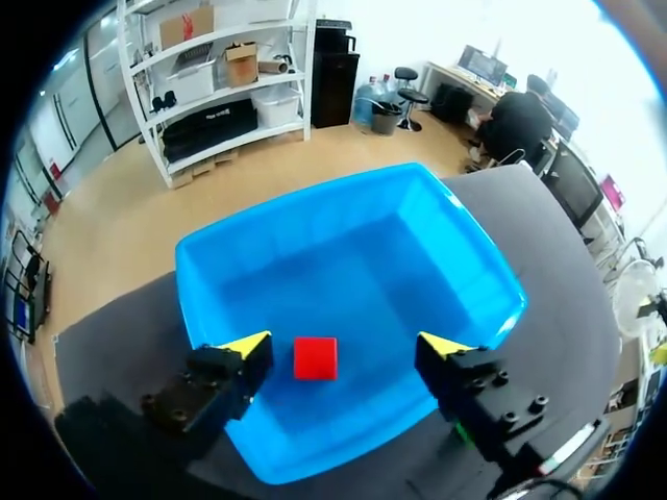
**Question:** So how far away from us is pixel 372,264 in this picture (cm)? Spell it out.
**Answer:** twenty-one centimetres

**Question:** So how far away from us is pixel 228,286 in this picture (cm)? Spell it out.
**Answer:** eighteen centimetres

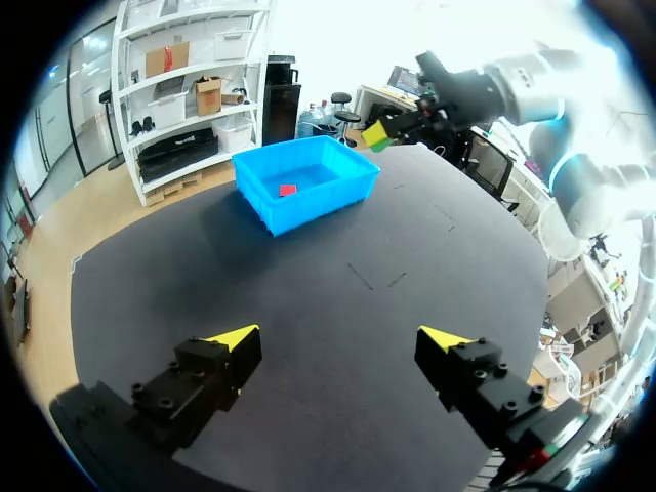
**Question:** So how far away from us is pixel 196,272 in this picture (cm)? Spell it out.
**Answer:** twenty-six centimetres

**Question:** So how far away from us is pixel 362,294 in this picture (cm)? Spell it out.
**Answer:** twenty-nine centimetres

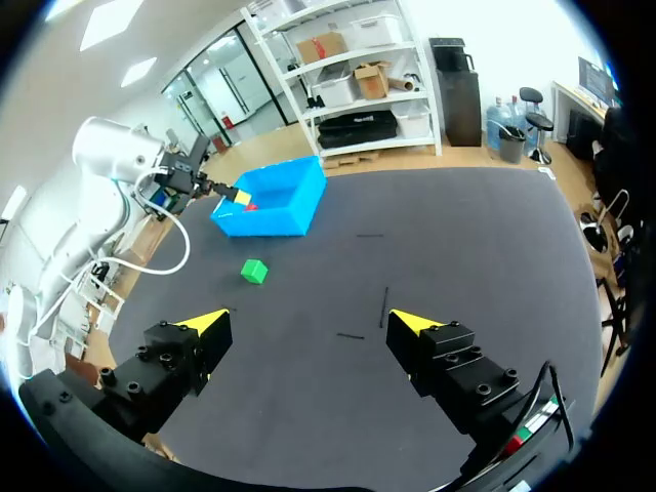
**Question:** So how far away from us is pixel 226,296 in this picture (cm)? Spell it out.
**Answer:** thirty-eight centimetres

**Question:** So how far away from us is pixel 258,136 in this picture (cm)? Spell it out.
**Answer:** three hundred sixty-four centimetres

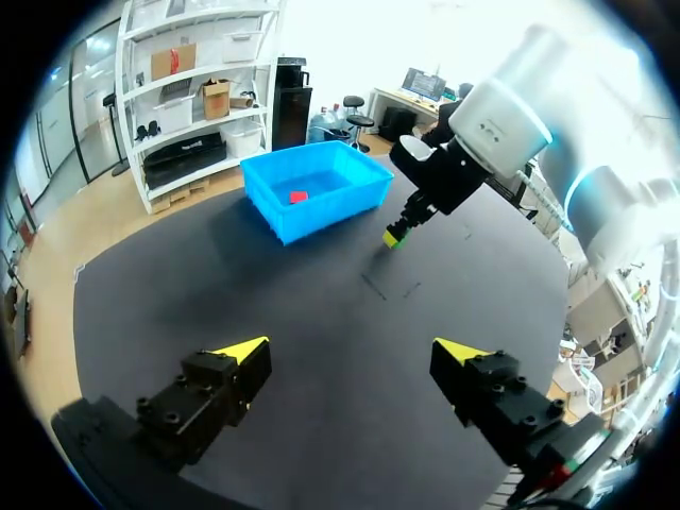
**Question:** So how far away from us is pixel 371,316 in this picture (cm)? Spell it out.
**Answer:** twenty-eight centimetres

**Question:** So how far away from us is pixel 165,259 in this picture (cm)? Spell it out.
**Answer:** twenty-six centimetres

